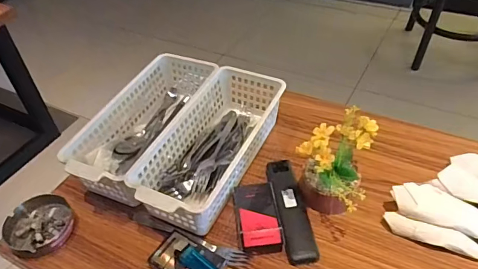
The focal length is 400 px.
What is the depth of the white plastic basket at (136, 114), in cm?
66.9
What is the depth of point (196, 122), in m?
0.58
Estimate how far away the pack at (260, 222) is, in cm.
56.9
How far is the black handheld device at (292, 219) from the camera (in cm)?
58.4
